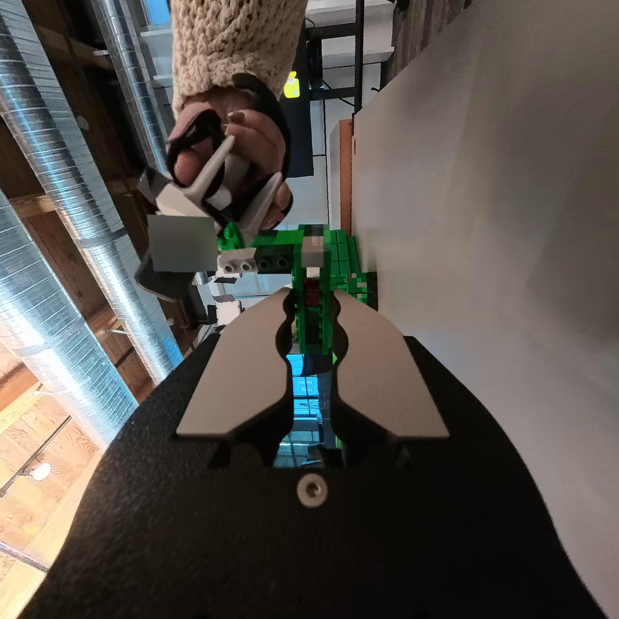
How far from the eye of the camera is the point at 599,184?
7.6 cm

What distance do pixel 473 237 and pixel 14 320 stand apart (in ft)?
8.395

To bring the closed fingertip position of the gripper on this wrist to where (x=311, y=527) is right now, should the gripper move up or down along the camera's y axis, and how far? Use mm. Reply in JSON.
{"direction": "down", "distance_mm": 46}

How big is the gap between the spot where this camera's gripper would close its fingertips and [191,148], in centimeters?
11.8

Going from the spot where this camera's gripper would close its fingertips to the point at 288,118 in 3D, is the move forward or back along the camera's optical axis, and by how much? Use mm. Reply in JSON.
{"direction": "forward", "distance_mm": 2258}

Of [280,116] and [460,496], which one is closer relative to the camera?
[460,496]

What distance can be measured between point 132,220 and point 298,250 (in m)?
4.139

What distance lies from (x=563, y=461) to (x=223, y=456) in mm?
116

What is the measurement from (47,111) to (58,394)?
6.817 feet

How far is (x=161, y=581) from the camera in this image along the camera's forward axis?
39mm

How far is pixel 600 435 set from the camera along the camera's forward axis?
0.079m

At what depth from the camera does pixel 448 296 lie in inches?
6.91

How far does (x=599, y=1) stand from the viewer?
0.242 feet

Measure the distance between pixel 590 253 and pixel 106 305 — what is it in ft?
12.767

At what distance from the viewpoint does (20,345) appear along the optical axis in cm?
178.1

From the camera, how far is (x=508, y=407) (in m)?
0.119

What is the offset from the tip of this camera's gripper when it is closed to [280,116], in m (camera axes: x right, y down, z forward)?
(-0.024, -0.148, 0.067)

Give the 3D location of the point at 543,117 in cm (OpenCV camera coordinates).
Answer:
(8.5, -7.0, 9.4)

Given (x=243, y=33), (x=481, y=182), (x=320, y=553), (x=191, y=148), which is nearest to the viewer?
(x=320, y=553)

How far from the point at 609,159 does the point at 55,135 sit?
2894 millimetres

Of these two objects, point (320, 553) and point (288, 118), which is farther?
point (288, 118)

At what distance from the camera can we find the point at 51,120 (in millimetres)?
1846

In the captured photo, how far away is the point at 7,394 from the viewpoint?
1987 mm

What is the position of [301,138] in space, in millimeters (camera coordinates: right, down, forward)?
(-75, -1628, 2477)

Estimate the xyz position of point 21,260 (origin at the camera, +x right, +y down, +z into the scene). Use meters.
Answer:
(-1.897, -0.321, 1.708)

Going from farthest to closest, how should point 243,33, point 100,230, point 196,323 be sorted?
point 196,323, point 100,230, point 243,33

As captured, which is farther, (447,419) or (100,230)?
(100,230)
